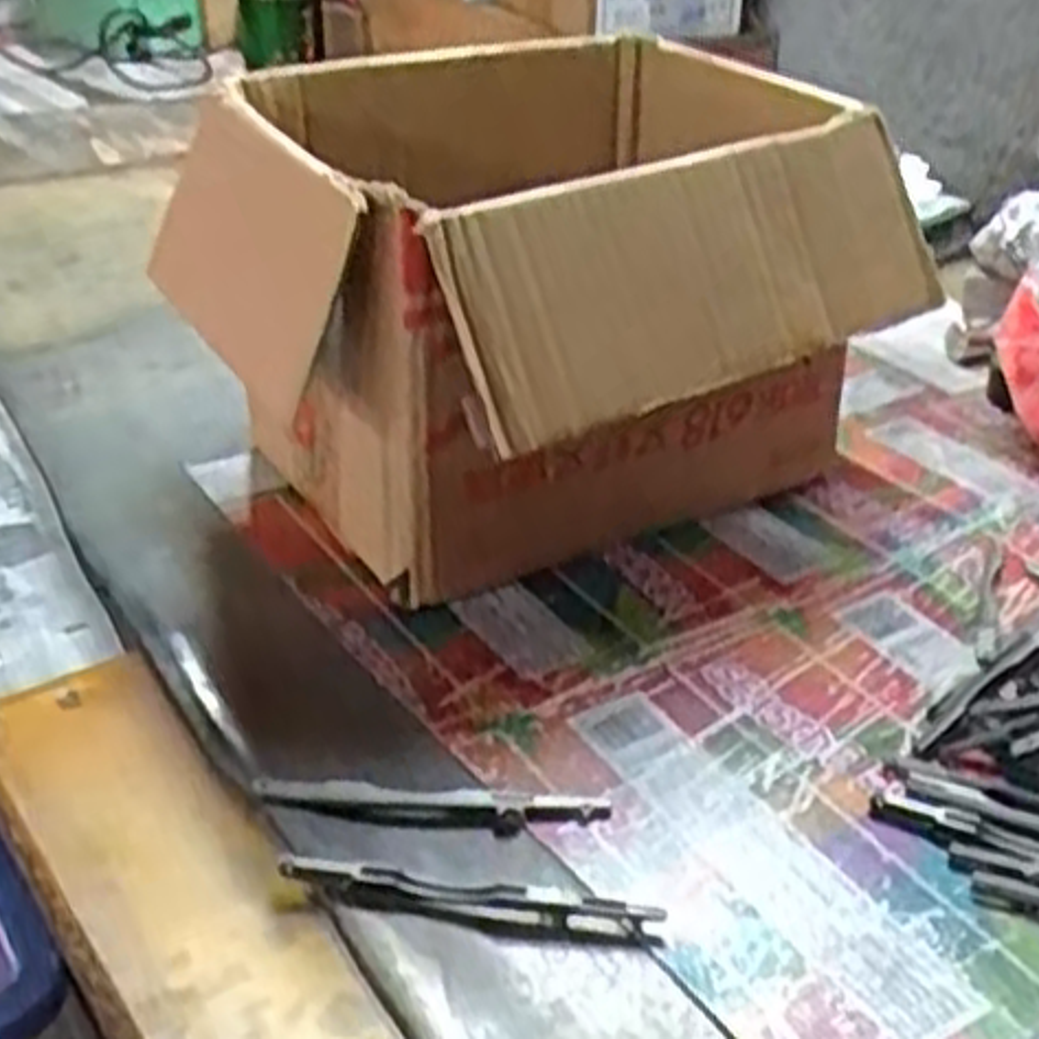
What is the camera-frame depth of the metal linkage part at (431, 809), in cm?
40.8
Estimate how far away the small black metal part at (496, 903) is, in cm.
37.2
